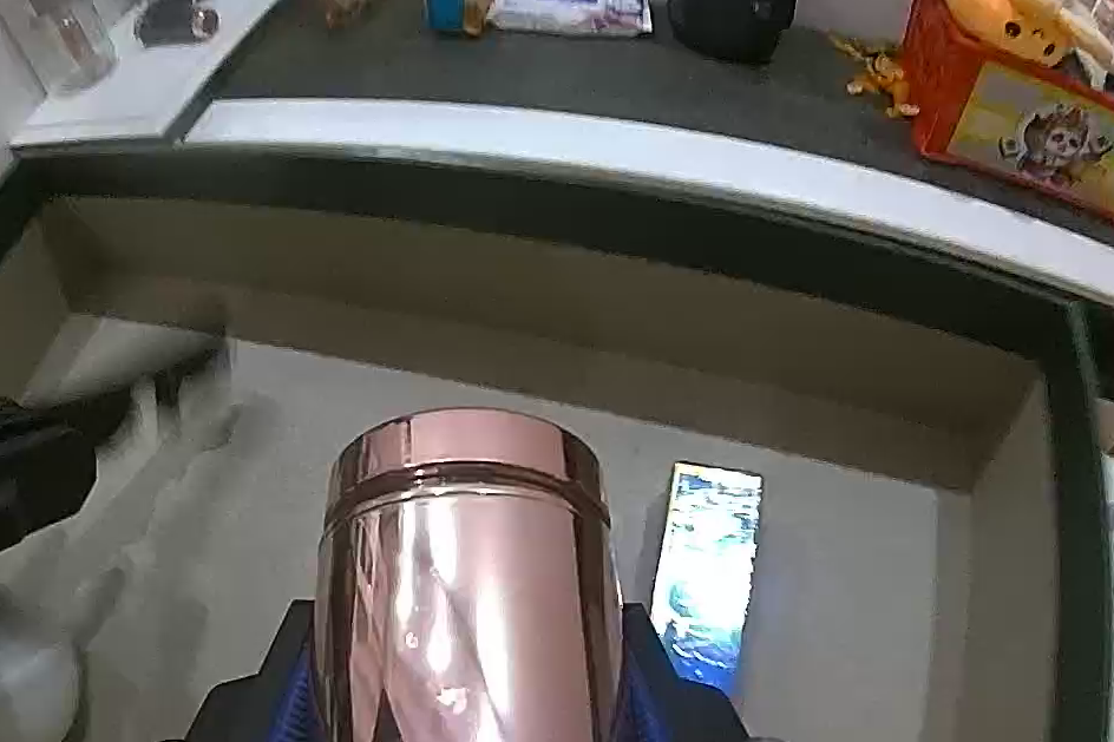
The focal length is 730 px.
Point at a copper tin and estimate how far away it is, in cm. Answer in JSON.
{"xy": [466, 624], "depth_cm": 8.7}
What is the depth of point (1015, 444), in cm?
13.1
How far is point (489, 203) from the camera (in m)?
0.151
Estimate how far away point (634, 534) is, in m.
0.158
